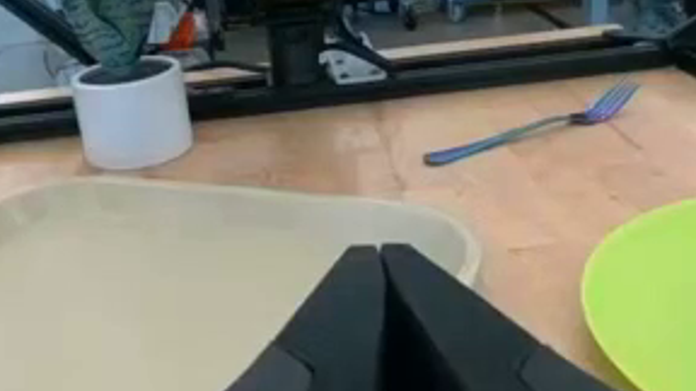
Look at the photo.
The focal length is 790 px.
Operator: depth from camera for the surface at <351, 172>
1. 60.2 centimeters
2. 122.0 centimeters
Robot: 1
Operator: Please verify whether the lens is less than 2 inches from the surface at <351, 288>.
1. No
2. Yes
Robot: 1
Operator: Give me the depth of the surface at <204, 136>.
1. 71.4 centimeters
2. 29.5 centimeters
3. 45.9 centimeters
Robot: 1
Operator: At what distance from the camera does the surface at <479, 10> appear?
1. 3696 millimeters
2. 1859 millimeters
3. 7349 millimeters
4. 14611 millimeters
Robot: 1
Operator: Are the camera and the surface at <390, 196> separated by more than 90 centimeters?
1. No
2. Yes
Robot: 1
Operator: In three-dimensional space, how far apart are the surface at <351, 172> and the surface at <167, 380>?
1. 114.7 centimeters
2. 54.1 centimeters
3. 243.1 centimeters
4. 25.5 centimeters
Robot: 4
